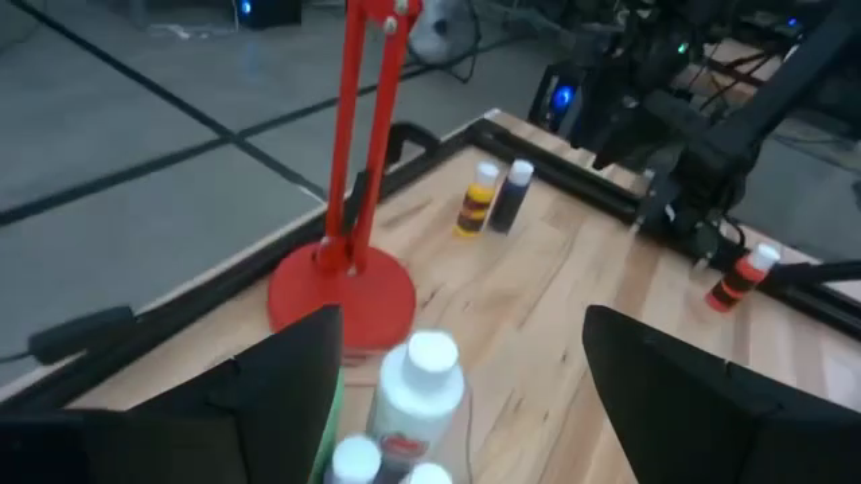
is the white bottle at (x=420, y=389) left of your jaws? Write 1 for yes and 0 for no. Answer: 1
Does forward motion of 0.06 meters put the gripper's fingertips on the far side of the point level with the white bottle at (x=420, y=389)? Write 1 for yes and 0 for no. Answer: 0
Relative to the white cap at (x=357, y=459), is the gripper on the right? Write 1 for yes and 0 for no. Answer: 1
